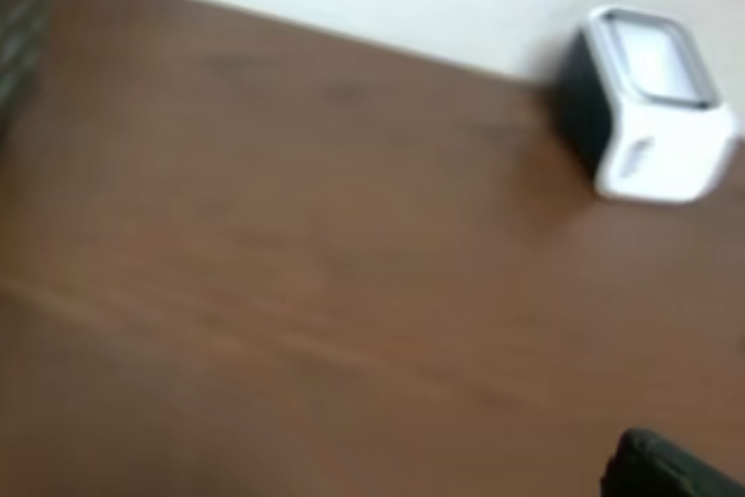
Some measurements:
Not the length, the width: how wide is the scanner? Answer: It measures about 10.5 cm.
